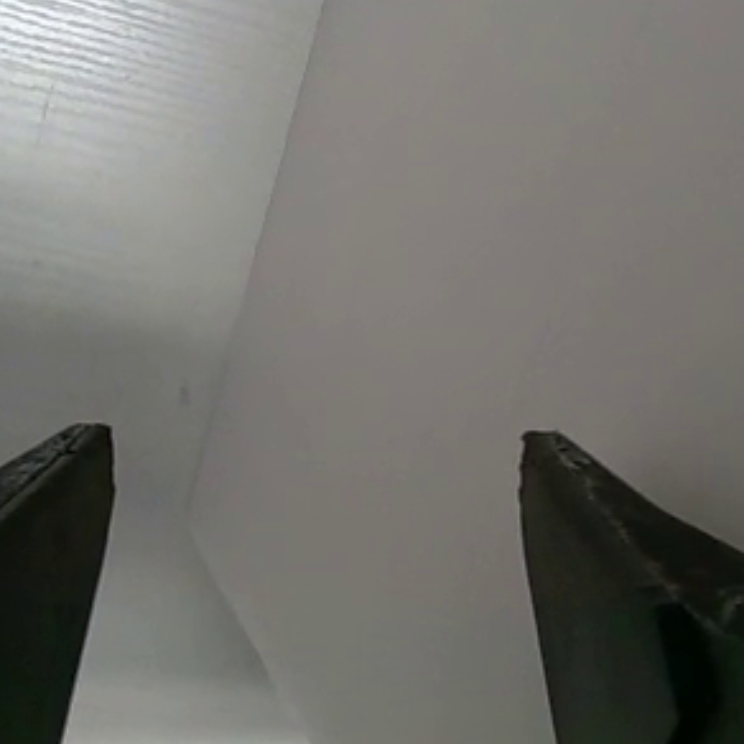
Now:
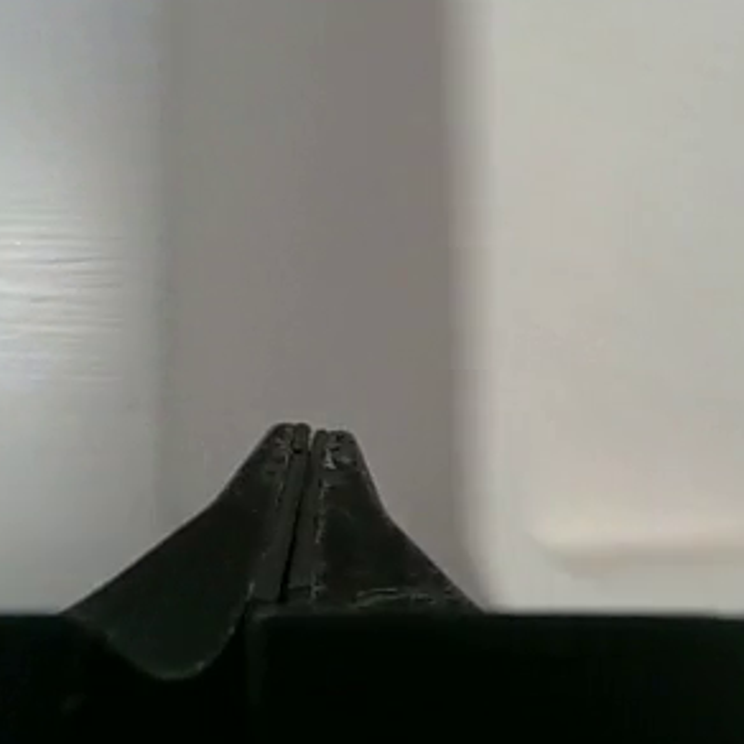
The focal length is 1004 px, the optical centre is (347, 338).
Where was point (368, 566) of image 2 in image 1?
on the gripper
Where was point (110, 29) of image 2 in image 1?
out of view
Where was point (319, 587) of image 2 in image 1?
on the gripper
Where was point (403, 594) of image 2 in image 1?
on the gripper
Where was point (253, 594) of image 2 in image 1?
on the gripper
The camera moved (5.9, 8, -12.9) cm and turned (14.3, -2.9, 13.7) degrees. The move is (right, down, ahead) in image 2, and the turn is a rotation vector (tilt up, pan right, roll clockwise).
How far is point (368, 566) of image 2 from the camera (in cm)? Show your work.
In image 1: it moves with the camera, so can't triangulate
Depth ≈ 9.2 cm
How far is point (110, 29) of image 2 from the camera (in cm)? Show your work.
In image 1: out of view, so can't triangulate
Depth ≈ 43.1 cm
